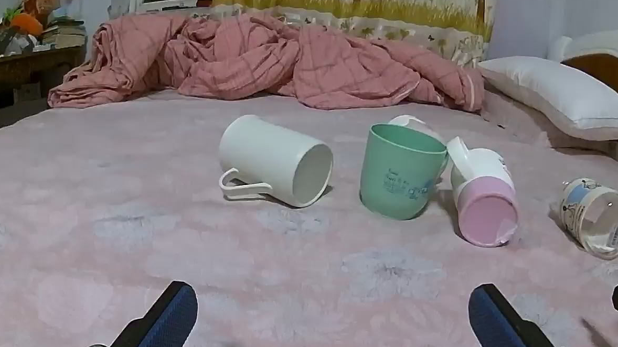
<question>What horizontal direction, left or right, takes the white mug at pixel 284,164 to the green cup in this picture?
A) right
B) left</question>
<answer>A</answer>
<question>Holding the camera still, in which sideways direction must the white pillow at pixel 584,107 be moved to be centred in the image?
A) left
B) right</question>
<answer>A</answer>
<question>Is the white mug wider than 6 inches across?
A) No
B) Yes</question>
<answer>A</answer>
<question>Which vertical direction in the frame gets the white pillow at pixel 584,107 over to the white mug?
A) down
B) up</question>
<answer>A</answer>
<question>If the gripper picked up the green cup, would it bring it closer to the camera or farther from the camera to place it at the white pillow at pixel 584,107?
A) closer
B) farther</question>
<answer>B</answer>
